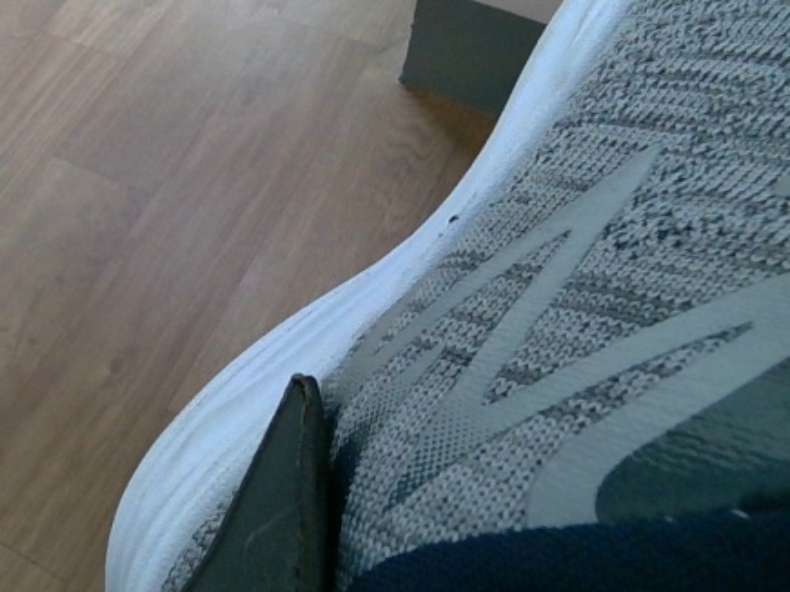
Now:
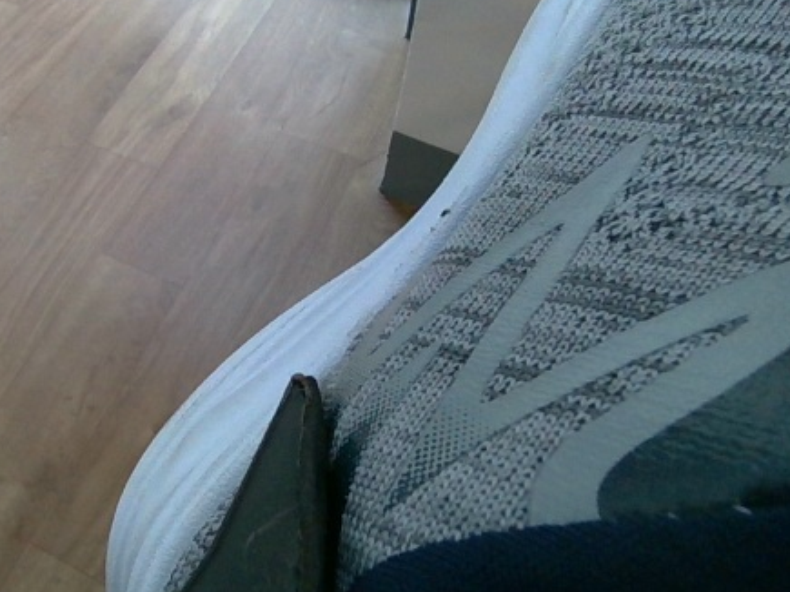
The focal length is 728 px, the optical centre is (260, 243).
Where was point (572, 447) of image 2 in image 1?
on the gripper
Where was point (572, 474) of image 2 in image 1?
on the gripper
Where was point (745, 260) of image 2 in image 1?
on the gripper
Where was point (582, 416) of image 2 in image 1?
on the gripper
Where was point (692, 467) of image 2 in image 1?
on the gripper
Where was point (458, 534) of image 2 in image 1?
on the gripper
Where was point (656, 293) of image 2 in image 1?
on the gripper
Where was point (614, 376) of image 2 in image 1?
on the gripper
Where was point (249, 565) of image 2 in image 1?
on the gripper
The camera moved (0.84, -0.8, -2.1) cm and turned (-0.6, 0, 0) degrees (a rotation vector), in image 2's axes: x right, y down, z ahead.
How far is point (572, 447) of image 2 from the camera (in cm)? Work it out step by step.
Same point in image 1: it moves with the camera, so can't triangulate
Depth by eye ≈ 6.4 cm
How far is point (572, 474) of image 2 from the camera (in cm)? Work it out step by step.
Same point in image 1: it moves with the camera, so can't triangulate
Depth by eye ≈ 6.2 cm
